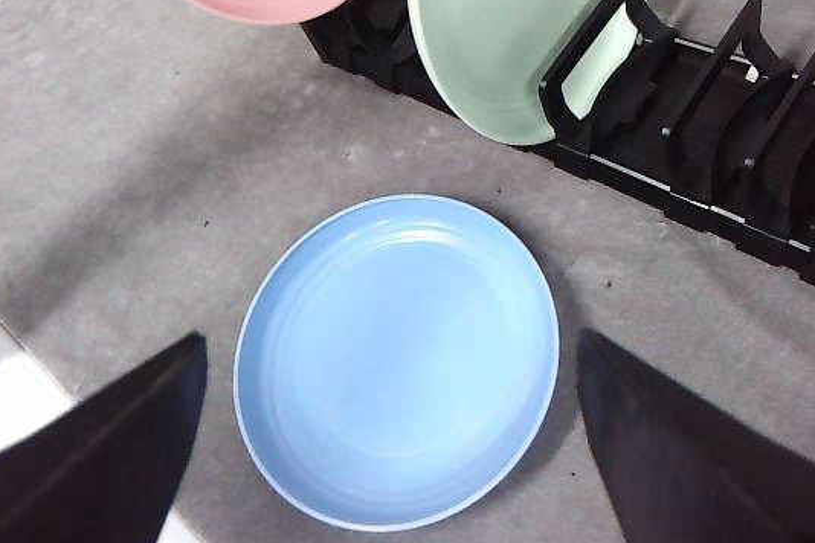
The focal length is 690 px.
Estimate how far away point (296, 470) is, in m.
0.39
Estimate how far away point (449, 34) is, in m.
0.39
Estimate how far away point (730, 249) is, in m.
0.39
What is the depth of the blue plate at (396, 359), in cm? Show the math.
Physical span ≈ 19.2 cm
Edge pixels: (235, 363), (556, 363)
Span in the image = 556 - 235 = 321 px
Depth = focal length * physical span / span in the image = 690 * 19.2 / 321 = 41.3 cm
